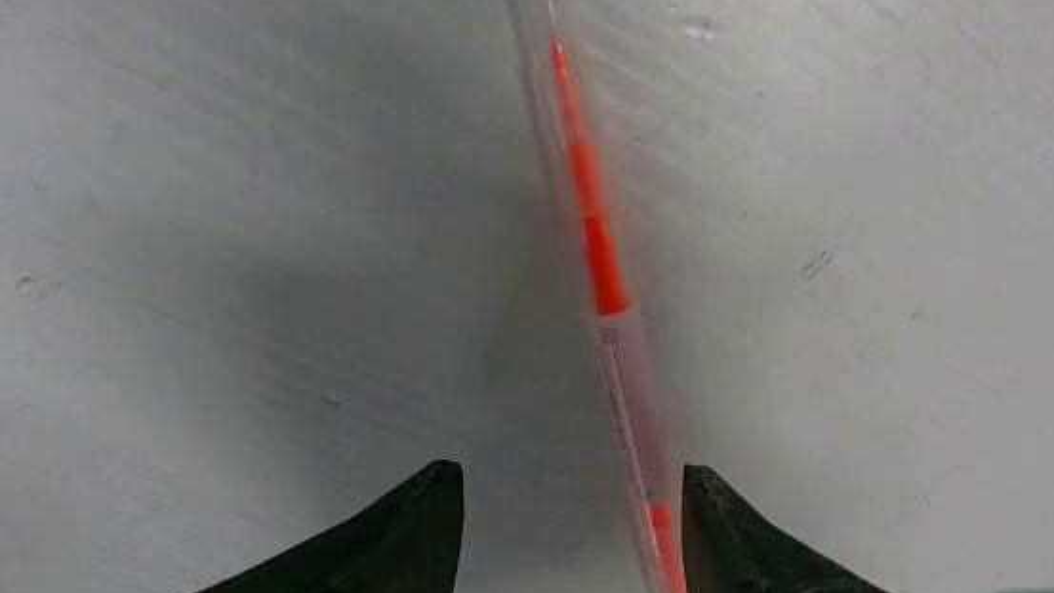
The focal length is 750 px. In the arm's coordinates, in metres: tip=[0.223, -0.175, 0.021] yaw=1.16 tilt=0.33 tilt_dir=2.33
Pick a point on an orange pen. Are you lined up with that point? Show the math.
Orange pen: at (557, 88)
Going straight down, the gripper lands at: (561, 435)
Gap right in the image ≈ 0.001 m
Gap up in the image ≈ 0.071 m
Image right, in the arm's axes = (cos(yaw), sin(yaw)) = (cos(1.16), sin(1.16)) = (0.399, 0.917)
Image up, in the arm's axes = (-sin(yaw), cos(yaw)) = (-0.917, 0.399)
Move = gap right × image right + gap up × image up = 0.001 × (0.399, 0.917) + 0.071 × (-0.917, 0.399) = (-0.065, 0.029) m
New position = tip + move = (0.223, -0.175) + (-0.065, 0.029) = (0.158, -0.146) m
Distance to move = √((-0.065)² + 0.029²) = 0.071 m
Lined up (within 0.02 m)? 0.071 ≥ 0.02, so no
